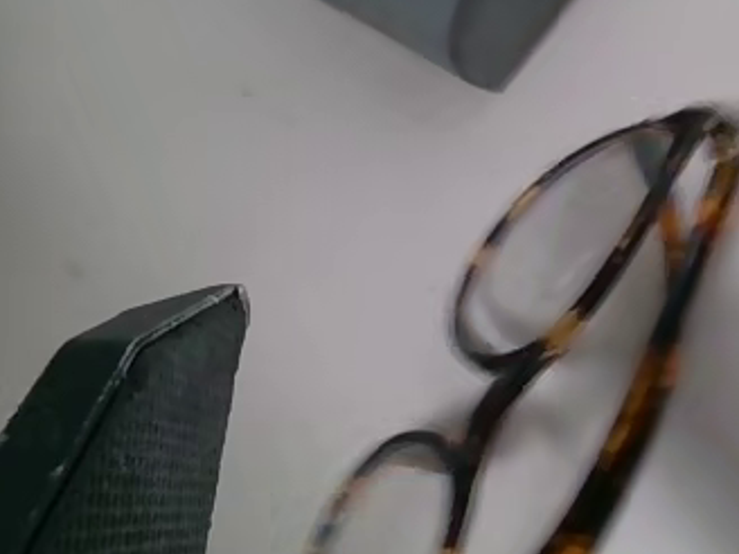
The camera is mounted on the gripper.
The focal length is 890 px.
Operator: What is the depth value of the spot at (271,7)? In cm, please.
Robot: About 23.3 cm.
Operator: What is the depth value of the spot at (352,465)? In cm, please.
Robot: About 16.6 cm.
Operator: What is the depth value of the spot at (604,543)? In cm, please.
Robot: About 13.7 cm.
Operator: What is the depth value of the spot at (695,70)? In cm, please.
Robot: About 16.0 cm.
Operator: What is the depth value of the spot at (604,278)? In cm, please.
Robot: About 14.9 cm.
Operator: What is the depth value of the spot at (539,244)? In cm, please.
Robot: About 16.4 cm.
